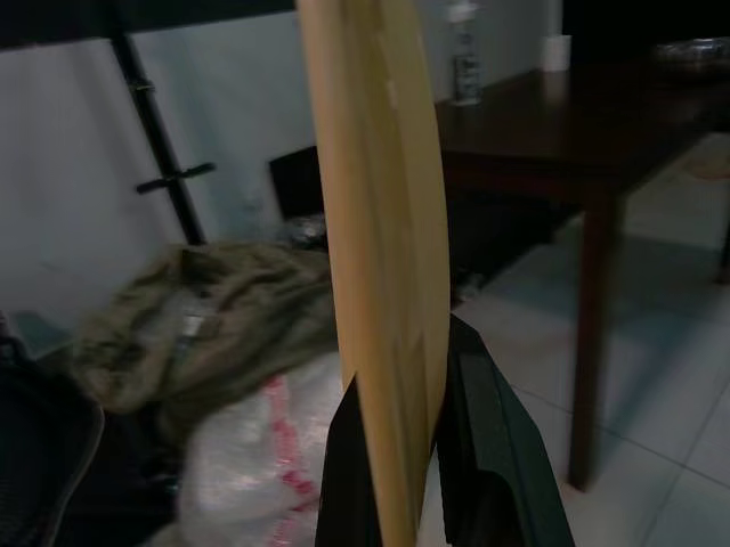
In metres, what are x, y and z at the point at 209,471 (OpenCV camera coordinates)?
(-0.262, 0.339, 0.767)

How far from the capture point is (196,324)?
872 millimetres

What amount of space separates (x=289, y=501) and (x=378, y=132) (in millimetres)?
816

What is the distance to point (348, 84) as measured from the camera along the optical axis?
0.239 feet

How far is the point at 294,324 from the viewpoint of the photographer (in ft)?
3.169

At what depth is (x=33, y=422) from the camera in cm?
70.2

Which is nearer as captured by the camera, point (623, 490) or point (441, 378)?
point (441, 378)

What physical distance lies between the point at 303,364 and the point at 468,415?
0.908 metres

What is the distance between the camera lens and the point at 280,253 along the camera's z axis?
1059 mm

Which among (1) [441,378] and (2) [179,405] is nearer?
(1) [441,378]

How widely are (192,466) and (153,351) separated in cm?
21.3

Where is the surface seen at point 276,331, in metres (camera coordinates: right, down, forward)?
(-0.182, 0.128, 0.941)

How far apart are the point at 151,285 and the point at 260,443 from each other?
0.494 metres

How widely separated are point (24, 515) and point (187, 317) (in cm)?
37.1

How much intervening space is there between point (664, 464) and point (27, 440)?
110.1 cm

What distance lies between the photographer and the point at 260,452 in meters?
0.759

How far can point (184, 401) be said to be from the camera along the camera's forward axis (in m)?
0.857

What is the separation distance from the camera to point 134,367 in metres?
0.806

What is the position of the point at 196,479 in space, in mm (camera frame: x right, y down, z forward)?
(-291, 362, 789)

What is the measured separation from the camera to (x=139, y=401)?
0.808m

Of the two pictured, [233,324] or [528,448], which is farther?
[233,324]
